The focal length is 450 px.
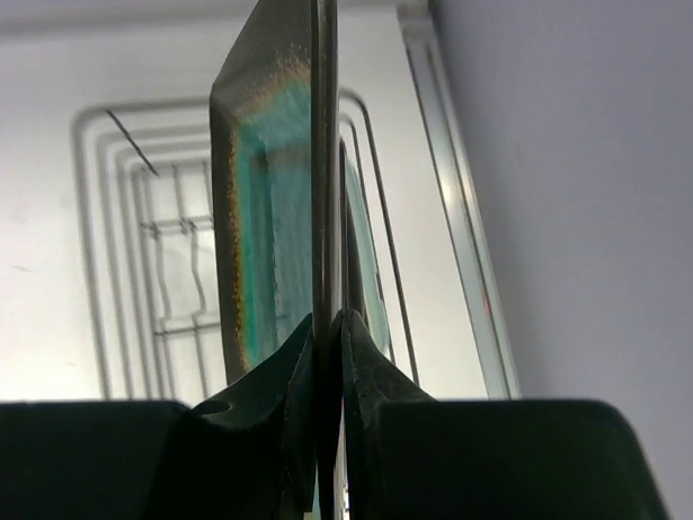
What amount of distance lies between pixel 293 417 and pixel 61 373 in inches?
18.37

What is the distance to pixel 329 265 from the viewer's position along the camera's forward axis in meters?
0.12

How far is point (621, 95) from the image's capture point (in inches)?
13.12

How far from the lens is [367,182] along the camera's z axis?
0.53 m

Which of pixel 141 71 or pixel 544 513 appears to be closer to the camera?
pixel 544 513

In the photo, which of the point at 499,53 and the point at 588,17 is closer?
the point at 588,17

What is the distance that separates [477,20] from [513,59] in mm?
82

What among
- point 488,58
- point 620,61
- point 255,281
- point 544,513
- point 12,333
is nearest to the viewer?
point 544,513

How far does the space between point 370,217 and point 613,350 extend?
279mm

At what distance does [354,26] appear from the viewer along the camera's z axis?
0.56 metres

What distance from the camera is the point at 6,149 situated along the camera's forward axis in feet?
1.48

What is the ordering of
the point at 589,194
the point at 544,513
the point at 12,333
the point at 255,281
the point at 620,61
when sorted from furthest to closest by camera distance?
the point at 12,333 → the point at 589,194 → the point at 620,61 → the point at 255,281 → the point at 544,513

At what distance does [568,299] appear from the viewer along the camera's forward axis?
433 millimetres

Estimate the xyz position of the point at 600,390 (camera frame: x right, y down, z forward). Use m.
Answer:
(0.238, 0.123, 0.413)

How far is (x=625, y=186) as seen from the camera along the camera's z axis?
1.131 feet

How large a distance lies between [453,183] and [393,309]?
17.7 centimetres

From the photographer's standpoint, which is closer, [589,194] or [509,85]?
[589,194]

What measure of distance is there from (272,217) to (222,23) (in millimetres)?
418

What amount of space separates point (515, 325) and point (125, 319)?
1.420 feet

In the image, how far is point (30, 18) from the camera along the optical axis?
484mm

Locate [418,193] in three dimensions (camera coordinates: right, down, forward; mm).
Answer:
(88, -81, 542)

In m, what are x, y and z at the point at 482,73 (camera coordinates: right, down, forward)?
(0.154, -0.210, 0.500)

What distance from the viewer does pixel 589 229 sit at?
38.9 centimetres
